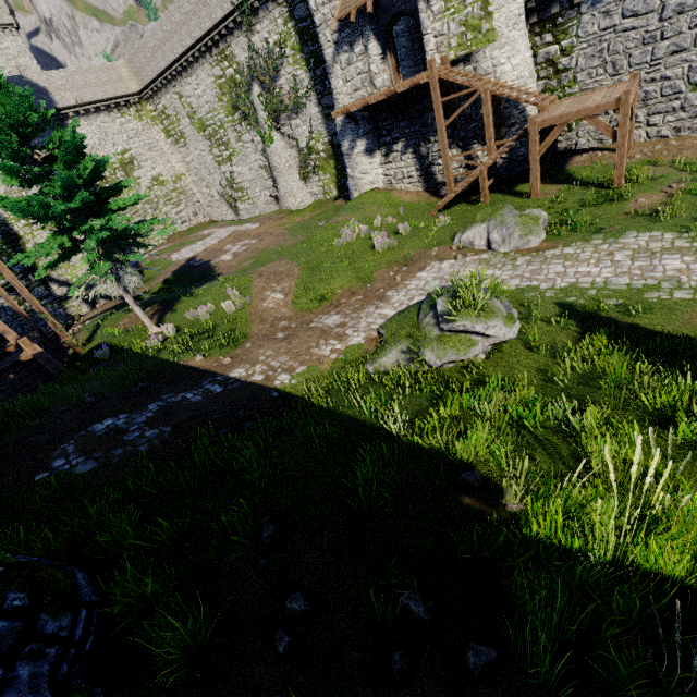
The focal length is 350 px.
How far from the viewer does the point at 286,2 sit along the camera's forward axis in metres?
22.8

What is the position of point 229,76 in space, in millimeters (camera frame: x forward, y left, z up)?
(28562, 9774, 22270)

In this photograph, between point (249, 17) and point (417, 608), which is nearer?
point (417, 608)

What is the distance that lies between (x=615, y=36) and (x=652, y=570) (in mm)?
21466

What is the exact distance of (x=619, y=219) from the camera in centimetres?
1223

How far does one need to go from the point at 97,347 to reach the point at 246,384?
9.69 meters

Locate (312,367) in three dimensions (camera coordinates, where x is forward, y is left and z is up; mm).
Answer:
(10695, 1120, -585)

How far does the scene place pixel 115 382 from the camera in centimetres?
1109

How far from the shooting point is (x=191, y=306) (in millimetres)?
17906

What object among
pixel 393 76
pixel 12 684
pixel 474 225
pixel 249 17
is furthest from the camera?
pixel 249 17

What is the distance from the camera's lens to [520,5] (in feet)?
51.3

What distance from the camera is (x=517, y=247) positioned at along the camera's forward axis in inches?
511

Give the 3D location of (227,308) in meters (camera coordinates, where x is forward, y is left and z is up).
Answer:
(15.45, 5.38, 1.76)

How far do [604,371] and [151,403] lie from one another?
1129 centimetres

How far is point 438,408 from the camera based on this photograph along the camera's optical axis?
711 cm

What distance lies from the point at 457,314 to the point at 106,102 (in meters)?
41.7

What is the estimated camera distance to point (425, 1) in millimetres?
16641

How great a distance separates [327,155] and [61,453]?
2732 centimetres

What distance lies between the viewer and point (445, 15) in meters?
16.6

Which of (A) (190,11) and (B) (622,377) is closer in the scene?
(B) (622,377)

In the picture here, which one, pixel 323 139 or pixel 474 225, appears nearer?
pixel 474 225

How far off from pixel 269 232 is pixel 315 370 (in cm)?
2116

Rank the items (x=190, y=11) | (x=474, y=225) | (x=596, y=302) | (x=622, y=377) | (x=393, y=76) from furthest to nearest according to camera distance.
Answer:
(x=190, y=11)
(x=393, y=76)
(x=474, y=225)
(x=596, y=302)
(x=622, y=377)
